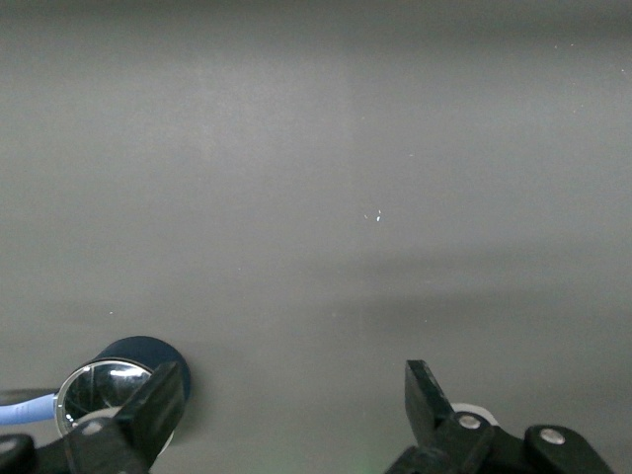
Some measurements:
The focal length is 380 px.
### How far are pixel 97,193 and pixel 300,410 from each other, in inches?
About 19 inches

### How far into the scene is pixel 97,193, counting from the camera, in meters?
About 0.57 meters

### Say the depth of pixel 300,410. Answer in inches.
About 25 inches

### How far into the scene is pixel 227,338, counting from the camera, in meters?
About 0.61 meters

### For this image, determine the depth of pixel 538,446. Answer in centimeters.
About 9 centimeters

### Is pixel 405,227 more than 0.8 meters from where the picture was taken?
No

